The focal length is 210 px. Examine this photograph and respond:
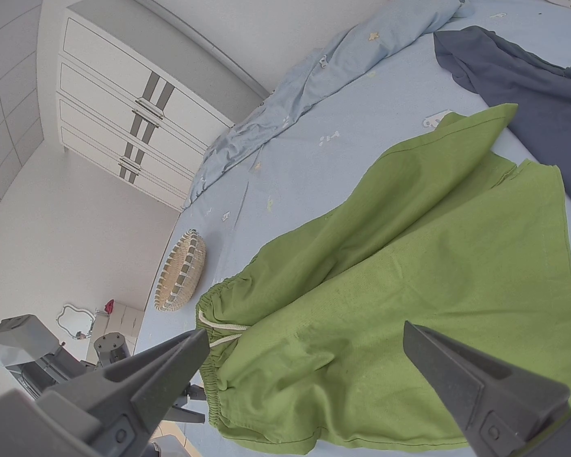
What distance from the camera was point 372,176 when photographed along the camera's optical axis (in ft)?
0.750

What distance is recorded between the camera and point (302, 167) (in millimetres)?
459

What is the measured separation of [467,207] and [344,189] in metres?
0.207

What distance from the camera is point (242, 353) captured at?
0.246 m

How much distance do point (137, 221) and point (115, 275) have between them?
33.90 inches

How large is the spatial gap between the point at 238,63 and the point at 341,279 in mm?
1816

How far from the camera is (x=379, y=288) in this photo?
0.522 feet

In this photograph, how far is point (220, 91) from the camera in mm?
1277

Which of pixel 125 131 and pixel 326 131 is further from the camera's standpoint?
pixel 125 131

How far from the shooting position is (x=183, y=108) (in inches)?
48.05

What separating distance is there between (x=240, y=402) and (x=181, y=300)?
337 mm

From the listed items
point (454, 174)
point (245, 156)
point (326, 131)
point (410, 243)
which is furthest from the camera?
point (245, 156)

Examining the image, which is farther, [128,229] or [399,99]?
[128,229]

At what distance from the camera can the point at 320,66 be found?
1.832ft

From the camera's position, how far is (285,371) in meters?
0.233

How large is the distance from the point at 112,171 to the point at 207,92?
1555 mm

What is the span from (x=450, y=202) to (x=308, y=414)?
0.273 meters

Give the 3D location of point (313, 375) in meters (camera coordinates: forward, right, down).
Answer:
(0.206, 0.029, 0.164)

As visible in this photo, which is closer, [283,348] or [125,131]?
[283,348]

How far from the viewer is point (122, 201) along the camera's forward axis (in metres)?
2.633

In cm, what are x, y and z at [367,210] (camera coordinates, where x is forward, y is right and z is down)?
(21.7, 8.9, -1.9)

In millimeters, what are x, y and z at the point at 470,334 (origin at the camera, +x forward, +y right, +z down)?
(126, 154, 90)

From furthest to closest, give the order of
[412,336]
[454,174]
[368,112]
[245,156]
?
[245,156], [368,112], [454,174], [412,336]
